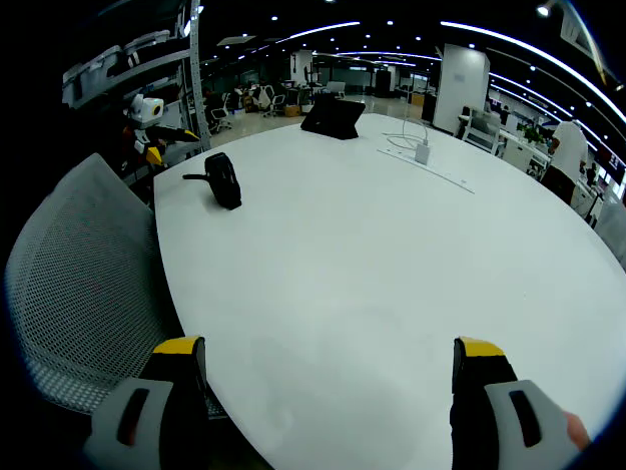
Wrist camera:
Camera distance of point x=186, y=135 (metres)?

approx. 0.377 m

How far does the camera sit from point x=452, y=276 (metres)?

approx. 0.229 m

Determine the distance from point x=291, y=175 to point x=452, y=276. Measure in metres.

approx. 0.356 m

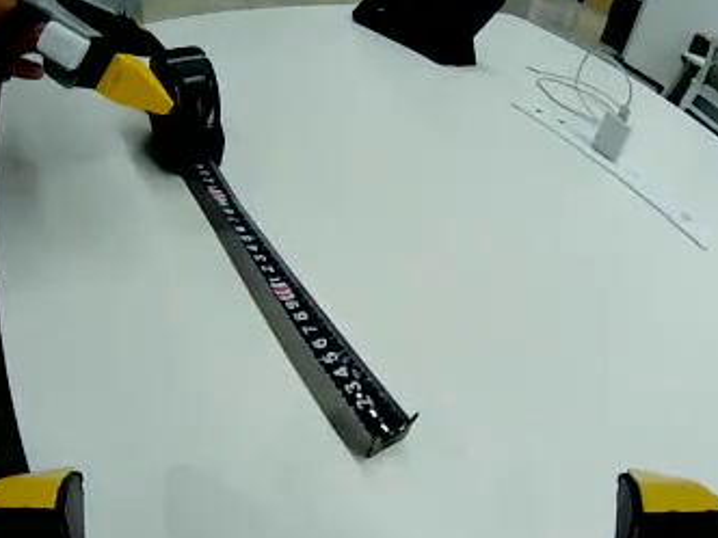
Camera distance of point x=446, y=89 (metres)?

approx. 0.532 m

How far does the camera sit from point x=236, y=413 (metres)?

approx. 0.205 m

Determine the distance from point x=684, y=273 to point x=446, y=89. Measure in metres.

approx. 0.349 m

